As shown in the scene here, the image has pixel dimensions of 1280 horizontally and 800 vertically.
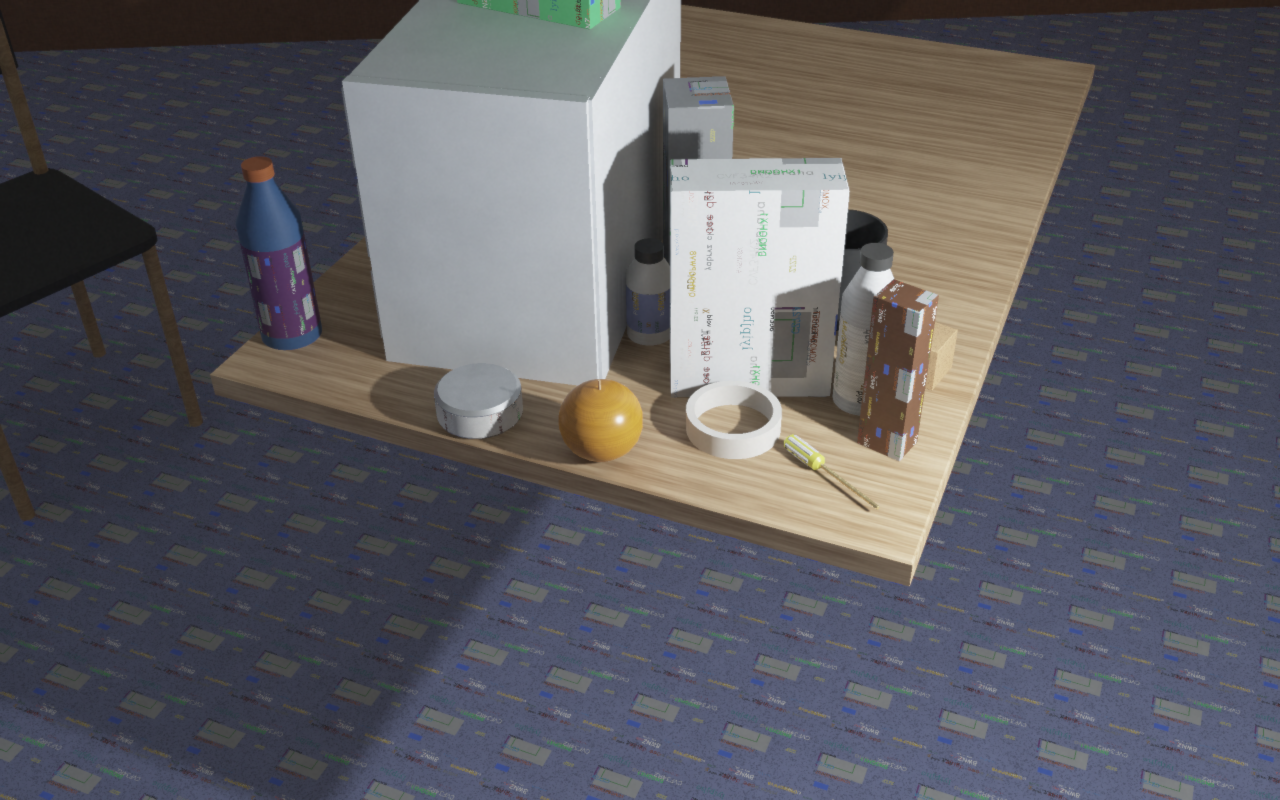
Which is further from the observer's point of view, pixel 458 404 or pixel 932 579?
pixel 932 579

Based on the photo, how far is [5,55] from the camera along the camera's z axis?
8.418 ft

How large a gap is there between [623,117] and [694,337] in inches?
8.85

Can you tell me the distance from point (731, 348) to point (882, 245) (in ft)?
0.579

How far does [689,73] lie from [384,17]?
2.688m

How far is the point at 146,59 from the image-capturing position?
4300 mm

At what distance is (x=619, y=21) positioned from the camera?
4.297 ft

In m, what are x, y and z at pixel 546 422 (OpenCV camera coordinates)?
(-0.092, 0.022, 1.313)

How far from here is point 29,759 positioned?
2.132 metres

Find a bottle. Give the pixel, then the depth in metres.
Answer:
[276, 260], 1.349 metres

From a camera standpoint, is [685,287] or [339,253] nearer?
[685,287]

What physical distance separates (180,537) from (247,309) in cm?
77.6

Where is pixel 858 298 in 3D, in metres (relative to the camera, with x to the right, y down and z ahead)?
(0.203, -0.094, 1.244)

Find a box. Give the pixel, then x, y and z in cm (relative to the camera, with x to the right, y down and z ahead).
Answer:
(755, 272), at (10.8, -11.9, 125.1)

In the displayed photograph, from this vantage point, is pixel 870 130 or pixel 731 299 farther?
pixel 870 130

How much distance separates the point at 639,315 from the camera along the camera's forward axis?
1.393 m

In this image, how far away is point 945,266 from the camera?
153.0cm

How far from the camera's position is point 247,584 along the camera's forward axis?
7.983 ft

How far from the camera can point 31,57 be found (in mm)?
4324
